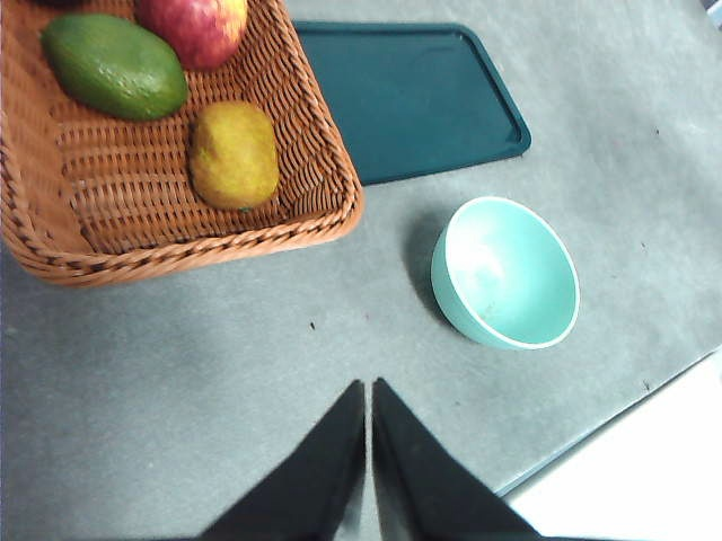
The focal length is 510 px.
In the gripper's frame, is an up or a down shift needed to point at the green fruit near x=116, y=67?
up
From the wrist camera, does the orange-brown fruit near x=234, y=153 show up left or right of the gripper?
left
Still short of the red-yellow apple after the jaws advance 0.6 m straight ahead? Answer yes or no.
No.
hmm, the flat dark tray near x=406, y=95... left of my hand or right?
right
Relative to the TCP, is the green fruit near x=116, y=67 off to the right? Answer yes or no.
No.
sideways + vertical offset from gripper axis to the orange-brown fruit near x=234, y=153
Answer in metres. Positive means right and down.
-0.084, -0.029
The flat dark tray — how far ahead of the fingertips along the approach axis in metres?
0.400
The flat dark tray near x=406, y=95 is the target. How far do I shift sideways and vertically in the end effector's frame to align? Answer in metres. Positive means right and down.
0.033, -0.057
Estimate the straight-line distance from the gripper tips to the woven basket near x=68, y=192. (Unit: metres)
0.265
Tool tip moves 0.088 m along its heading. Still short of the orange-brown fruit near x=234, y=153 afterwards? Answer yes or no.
Yes.
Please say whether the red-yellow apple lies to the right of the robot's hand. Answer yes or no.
No.
